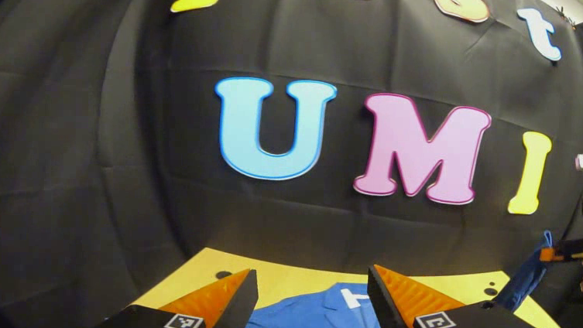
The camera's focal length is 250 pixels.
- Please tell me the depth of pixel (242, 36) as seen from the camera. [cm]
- Its depth is about 64 cm.
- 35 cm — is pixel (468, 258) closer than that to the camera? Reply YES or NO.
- NO.
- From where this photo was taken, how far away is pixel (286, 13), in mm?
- About 616 mm.
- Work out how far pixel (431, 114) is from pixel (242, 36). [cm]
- Estimated: 60 cm.
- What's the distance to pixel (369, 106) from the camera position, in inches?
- 24 in.
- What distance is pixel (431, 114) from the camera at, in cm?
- That's 57 cm.
